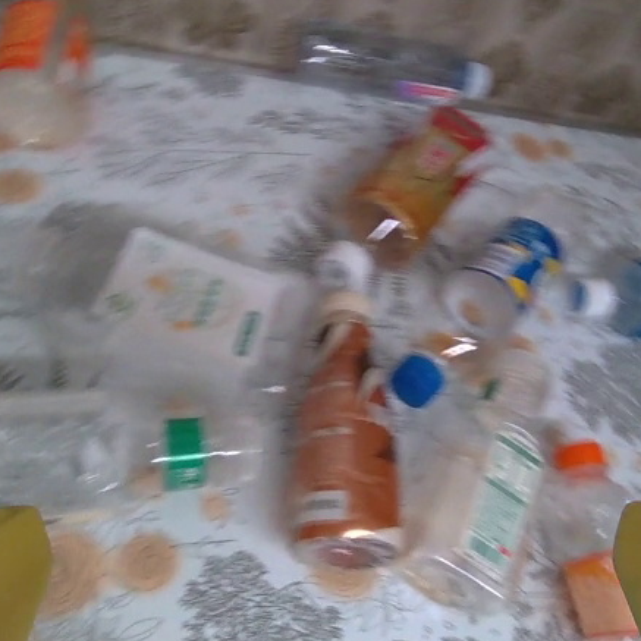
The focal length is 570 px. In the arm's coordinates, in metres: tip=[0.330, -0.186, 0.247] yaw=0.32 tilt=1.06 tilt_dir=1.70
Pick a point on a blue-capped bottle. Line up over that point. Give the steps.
Blue-capped bottle: at (477, 483)
Going straight down, the gripper lands at: (178, 634)
Gap right in the picture ≈ 0.140 m
Gap up in the picture ≈ 0.069 m
Picture right, in the arm's axes = (cos(yaw), sin(yaw)) = (cos(0.32), sin(0.32)) = (0.949, 0.315)
Picture up, in the arm's axes = (-sin(yaw), cos(yaw)) = (-0.315, 0.949)
Move = gap right × picture right + gap up × picture up = 0.140 × (0.949, 0.315) + 0.069 × (-0.315, 0.949) = (0.111, 0.110) m
Target = tip + move = (0.330, -0.186) + (0.111, 0.110) = (0.441, -0.076) m
Length of the move = √(0.111² + 0.110²) = 0.156 m
Lined up already (within 0.02 m)? 0.156 ≥ 0.02, so no
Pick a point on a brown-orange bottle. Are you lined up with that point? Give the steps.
Brown-orange bottle: at (345, 453)
Going straight down, the gripper lands at: (178, 634)
Gap right in the picture ≈ 0.065 m
Gap up in the picture ≈ 0.076 m
Picture right, in the arm's axes = (cos(yaw), sin(yaw)) = (cos(0.32), sin(0.32)) = (0.949, 0.315)
Picture up, in the arm's axes = (-sin(yaw), cos(yaw)) = (-0.315, 0.949)
Move = gap right × picture right + gap up × picture up = 0.065 × (0.949, 0.315) + 0.076 × (-0.315, 0.949) = (0.038, 0.093) m
Target = tip + move = (0.330, -0.186) + (0.038, 0.093) = (0.368, -0.093) m
Length of the move = √(0.038² + 0.093²) = 0.100 m
Lined up (within 0.02 m)? 0.100 ≥ 0.02, so no
